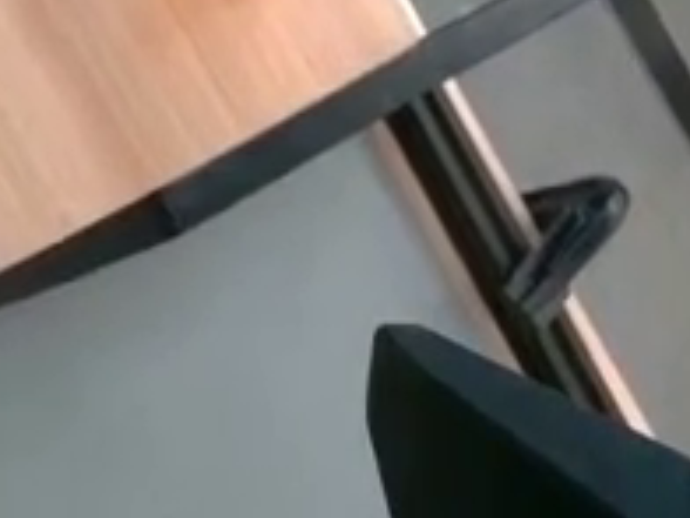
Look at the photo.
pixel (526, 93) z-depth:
162.8 cm.
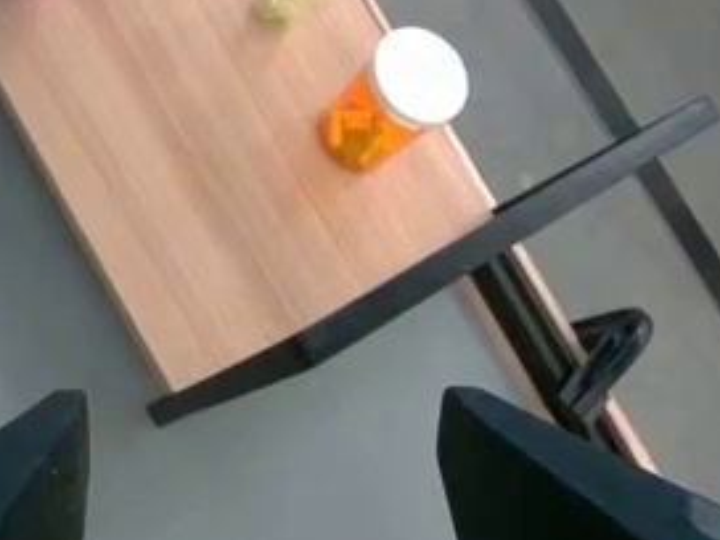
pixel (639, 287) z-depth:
166.4 cm.
